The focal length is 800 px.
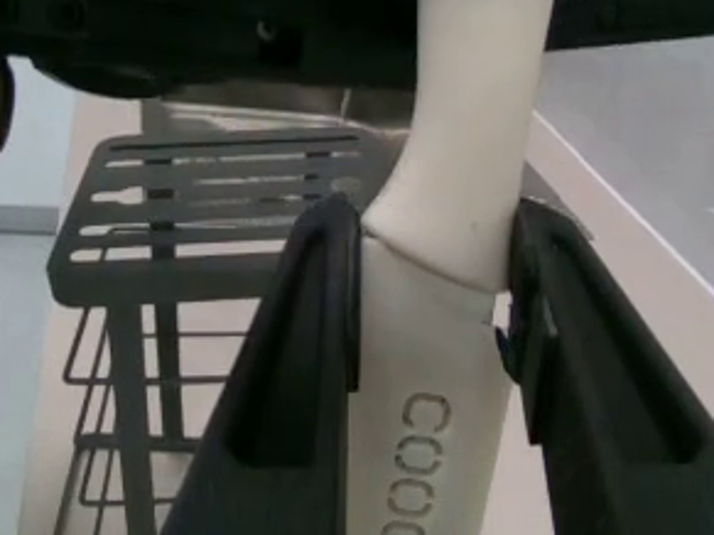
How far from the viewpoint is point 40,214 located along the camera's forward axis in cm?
187.5

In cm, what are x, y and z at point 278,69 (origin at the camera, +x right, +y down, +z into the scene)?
(-1.6, -4.0, 16.1)

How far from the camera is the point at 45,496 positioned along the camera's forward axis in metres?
0.412

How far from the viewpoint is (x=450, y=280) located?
12.8 cm

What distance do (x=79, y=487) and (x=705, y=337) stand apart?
1.423 ft

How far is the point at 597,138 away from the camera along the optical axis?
858 mm

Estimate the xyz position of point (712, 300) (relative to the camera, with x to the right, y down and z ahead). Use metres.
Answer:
(0.278, 0.026, 0.617)

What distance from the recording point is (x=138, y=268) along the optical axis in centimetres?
27.2

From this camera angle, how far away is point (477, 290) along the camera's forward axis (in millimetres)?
128

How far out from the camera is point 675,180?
2.539 ft

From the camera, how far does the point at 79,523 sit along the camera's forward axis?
398 millimetres

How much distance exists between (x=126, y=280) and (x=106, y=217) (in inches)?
1.01

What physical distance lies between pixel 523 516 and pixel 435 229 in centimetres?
34.3

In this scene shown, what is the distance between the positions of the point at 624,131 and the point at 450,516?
78.9 cm

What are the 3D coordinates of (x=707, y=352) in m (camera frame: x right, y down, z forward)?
(0.251, 0.061, 0.568)

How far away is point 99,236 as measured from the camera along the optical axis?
0.268m
